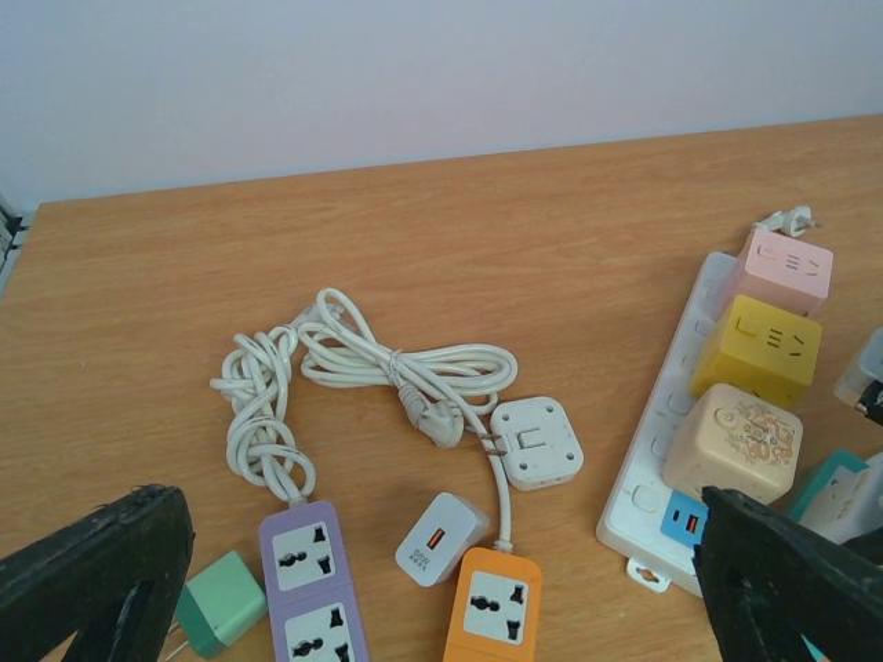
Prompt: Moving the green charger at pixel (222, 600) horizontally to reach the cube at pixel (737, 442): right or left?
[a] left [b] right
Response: b

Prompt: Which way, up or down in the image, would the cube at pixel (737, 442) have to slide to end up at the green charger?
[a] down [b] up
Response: a

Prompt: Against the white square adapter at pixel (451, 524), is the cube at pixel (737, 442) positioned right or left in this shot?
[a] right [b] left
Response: a

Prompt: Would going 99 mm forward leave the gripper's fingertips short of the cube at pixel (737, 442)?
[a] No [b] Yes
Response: b

